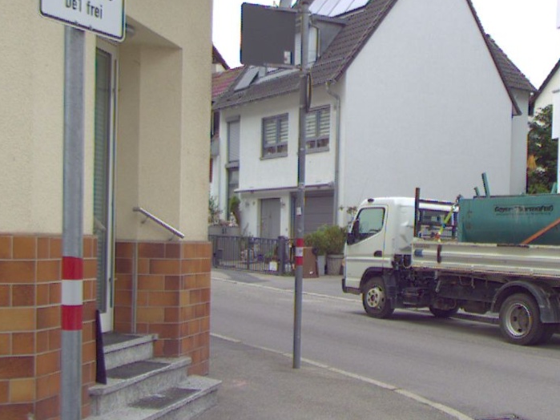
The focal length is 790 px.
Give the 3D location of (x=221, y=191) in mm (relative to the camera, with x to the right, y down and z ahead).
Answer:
(-2307, -700, 31733)

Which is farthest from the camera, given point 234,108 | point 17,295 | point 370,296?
point 234,108

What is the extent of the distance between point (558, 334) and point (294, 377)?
6489mm

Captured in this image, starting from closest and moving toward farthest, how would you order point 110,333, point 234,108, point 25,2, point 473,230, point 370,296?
point 25,2
point 110,333
point 473,230
point 370,296
point 234,108

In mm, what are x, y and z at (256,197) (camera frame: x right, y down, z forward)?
(-851, -434, 29775)

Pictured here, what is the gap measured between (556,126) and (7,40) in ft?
56.9

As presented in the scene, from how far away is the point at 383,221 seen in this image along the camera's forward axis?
14258mm

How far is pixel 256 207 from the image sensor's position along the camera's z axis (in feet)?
97.5

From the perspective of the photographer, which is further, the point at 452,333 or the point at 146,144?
the point at 452,333

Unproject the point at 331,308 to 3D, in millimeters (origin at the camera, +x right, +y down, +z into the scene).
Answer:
(943, 1736, 14398)

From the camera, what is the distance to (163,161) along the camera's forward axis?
6.24 m

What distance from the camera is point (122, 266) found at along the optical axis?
618 cm

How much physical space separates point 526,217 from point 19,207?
29.6 ft

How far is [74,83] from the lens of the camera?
484 centimetres

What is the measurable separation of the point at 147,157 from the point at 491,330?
7.69m

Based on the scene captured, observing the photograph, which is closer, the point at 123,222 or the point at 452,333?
the point at 123,222

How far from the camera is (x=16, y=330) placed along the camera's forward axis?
13.8 ft

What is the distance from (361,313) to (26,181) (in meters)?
10.0

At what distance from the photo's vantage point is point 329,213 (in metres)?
25.6

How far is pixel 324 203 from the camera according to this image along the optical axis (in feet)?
86.8

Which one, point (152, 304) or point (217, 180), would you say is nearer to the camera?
point (152, 304)

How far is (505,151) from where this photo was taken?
3013 centimetres

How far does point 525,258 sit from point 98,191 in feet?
24.0
